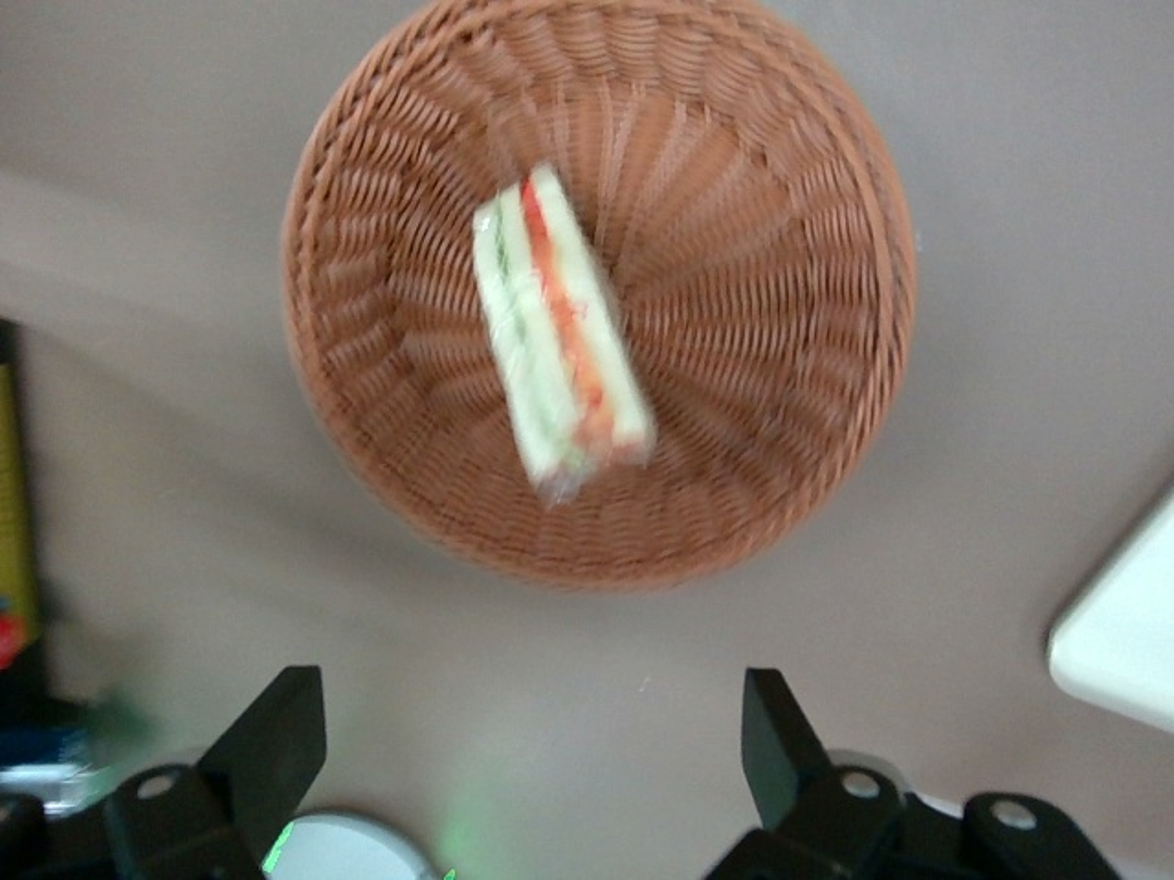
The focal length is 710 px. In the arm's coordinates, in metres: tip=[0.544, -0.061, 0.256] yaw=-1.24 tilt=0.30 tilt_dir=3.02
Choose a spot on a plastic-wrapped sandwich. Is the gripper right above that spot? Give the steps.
Plastic-wrapped sandwich: pixel (580, 417)
Where the gripper would land: (600, 454)
Error right in the image ≈ -0.008 m
Error up in the image ≈ 0.013 m
Image right, in the arm's axes = (cos(yaw), sin(yaw)) = (cos(-1.24), sin(-1.24)) = (0.325, -0.946)
Image up, in the arm's axes = (-sin(yaw), cos(yaw)) = (0.946, 0.325)
Move = error right × image right + error up × image up = -0.008 × (0.325, -0.946) + 0.013 × (0.946, 0.325) = (0.010, 0.012) m
Goal = tip + move = (0.544, -0.061) + (0.010, 0.012) = (0.554, -0.049) m
Distance to move = √(0.010² + 0.012²) = 0.016 m
Lined up (within 0.02 m)? 0.016 < 0.02, so yes
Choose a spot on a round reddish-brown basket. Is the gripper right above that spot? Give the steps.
Round reddish-brown basket: pixel (727, 173)
Where the gripper would land: (600, 454)
Error right in the image ≈ 0.047 m
Error up in the image ≈ 0.093 m
Image right, in the arm's axes = (cos(yaw), sin(yaw)) = (cos(-1.24), sin(-1.24)) = (0.325, -0.946)
Image up, in the arm's axes = (-sin(yaw), cos(yaw)) = (0.946, 0.325)
Move = error right × image right + error up × image up = 0.047 × (0.325, -0.946) + 0.093 × (0.946, 0.325) = (0.103, -0.014) m
Goal = tip + move = (0.544, -0.061) + (0.103, -0.014) = (0.647, -0.075) m
Distance to move = √(0.103² + (-0.014)²) = 0.104 m
Lined up (within 0.02 m)? 0.104 ≥ 0.02, so no
